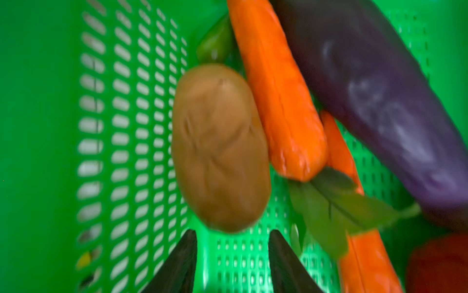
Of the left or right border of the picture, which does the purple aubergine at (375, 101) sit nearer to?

Right

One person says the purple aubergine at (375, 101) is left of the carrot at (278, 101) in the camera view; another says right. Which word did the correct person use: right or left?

Right

